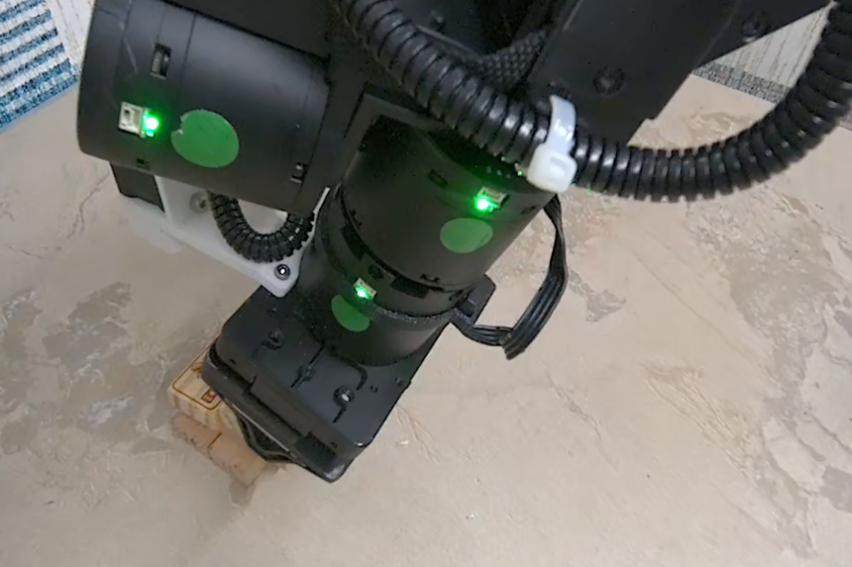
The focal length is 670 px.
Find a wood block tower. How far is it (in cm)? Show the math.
Location: (202, 425)
Endpoints: (181, 373), (248, 485)
Apparent size = √((248 - 181)² + (485 - 373)²) = 131 px
Physical size ≈ 6.3 cm
Distance from the camera = focal length × physical size / apparent size = 670 × 6.3 / 131 = 32.2 cm
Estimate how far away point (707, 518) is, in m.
0.355
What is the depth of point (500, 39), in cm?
16.3
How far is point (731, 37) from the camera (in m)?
0.143
